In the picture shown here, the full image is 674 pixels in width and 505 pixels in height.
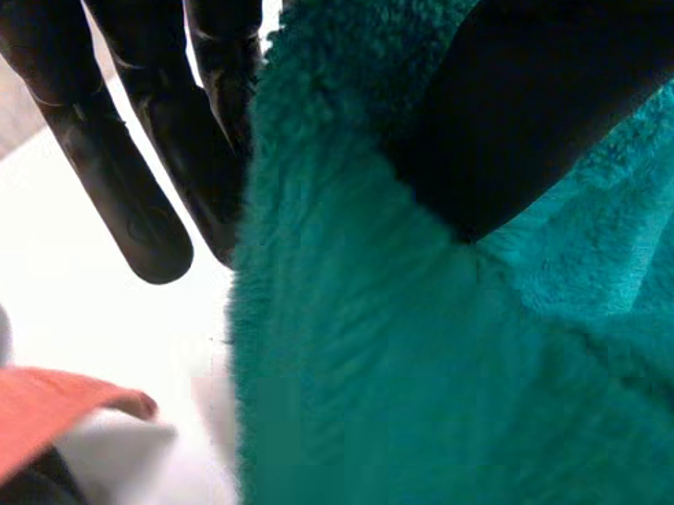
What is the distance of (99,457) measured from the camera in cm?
21.5

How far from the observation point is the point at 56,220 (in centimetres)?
40.4

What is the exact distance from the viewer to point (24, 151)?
1.832 ft

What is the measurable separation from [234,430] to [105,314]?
12.8 cm

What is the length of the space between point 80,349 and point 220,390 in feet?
0.35

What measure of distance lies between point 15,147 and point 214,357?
0.48m

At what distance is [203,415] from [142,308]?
0.299ft

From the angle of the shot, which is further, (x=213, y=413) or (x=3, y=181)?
(x=3, y=181)

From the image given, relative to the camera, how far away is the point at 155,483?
201mm

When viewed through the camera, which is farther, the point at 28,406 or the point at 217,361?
the point at 217,361

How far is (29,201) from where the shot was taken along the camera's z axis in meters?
0.46

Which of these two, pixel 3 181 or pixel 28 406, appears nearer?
pixel 28 406

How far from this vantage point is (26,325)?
1.041 feet

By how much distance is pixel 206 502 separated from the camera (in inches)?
7.50

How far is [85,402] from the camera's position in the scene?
0.558ft

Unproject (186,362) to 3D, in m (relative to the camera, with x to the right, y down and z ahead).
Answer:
(-0.069, 0.051, 0.242)

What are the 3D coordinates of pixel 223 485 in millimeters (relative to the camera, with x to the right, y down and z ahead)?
(-42, 86, 194)

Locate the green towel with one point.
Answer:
[411, 406]
